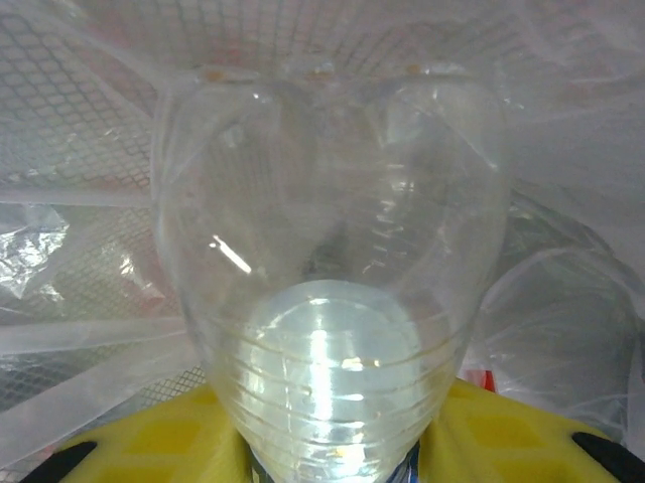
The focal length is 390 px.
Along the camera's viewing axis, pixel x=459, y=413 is 7.1 centimetres out.
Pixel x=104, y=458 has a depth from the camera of 6.0 centimetres.
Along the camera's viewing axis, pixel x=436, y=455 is 6.8 centimetres out.
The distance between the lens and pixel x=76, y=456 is 6.0 centimetres.
